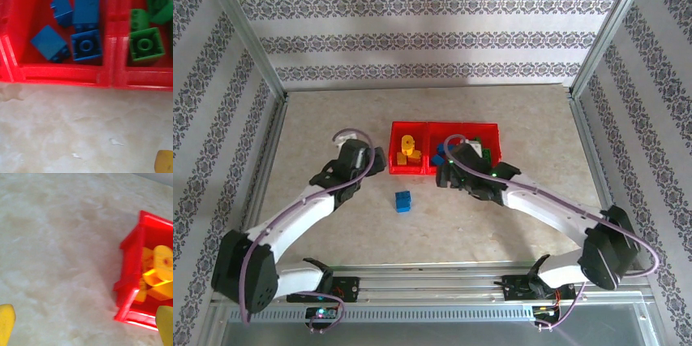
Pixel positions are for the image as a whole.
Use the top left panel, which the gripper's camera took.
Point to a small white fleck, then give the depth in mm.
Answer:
(115, 141), 222 mm

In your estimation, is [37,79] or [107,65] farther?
[37,79]

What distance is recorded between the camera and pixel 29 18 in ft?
0.744

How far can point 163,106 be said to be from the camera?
22.6 cm

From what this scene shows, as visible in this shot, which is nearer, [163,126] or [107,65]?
[107,65]

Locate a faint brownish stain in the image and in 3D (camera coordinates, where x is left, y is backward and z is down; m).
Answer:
(7, 92), at (0.116, -0.249, 0.009)

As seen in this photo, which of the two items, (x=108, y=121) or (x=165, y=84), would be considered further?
(x=108, y=121)

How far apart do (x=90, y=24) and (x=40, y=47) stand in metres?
0.068

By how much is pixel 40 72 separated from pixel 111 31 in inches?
3.74

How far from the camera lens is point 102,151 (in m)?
0.221

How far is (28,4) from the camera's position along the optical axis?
0.223 m

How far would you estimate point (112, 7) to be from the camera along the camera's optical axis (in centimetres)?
17.3

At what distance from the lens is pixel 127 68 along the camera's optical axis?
19.1 centimetres

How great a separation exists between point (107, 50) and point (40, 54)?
0.101 meters

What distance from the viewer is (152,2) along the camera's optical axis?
22.9cm

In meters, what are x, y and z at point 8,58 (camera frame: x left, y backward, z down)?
(0.090, -0.197, -0.033)

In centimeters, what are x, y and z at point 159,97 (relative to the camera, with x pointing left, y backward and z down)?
(-9.0, -22.9, 1.4)

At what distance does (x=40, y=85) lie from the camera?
0.247 m

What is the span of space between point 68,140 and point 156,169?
0.481ft
